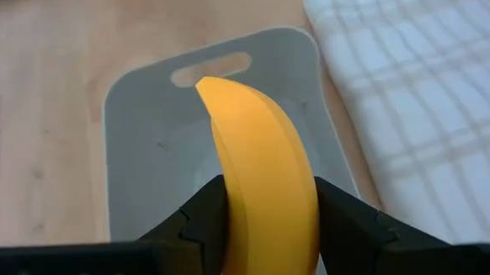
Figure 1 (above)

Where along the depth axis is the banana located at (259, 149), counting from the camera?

3.5 inches.

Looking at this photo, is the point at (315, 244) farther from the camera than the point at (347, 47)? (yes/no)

No.

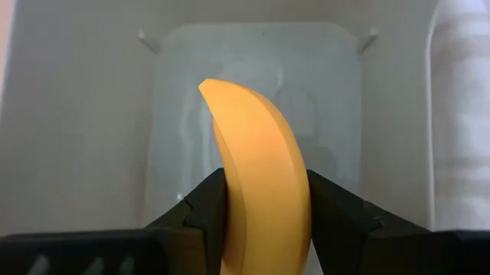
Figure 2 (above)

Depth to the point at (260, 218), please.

3.1 inches.

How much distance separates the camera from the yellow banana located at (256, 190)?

3.1 inches.

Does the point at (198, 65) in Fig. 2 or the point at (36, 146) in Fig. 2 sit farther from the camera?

The point at (198, 65) in Fig. 2.

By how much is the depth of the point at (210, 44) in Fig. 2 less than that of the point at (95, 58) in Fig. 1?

6.0 inches.

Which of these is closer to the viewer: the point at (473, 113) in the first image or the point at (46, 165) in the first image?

The point at (473, 113) in the first image.

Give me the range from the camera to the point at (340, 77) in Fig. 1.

8.8 inches.

